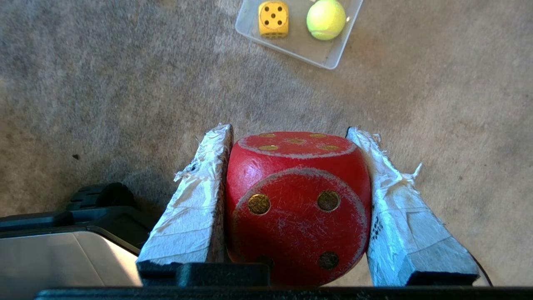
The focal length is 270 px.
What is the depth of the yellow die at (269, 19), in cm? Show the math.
Real size: about 5.2 cm
Edges: (258, 20), (288, 19)
Apparent size = sqrt((288 - 258)^2 + (20 - 19)^2) = 30 px
Depth = focal length * real size / apparent size = 270 * 5.2 / 30 = 46.8 cm
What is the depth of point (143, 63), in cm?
53.0
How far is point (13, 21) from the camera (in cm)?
52.3
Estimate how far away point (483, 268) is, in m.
0.593
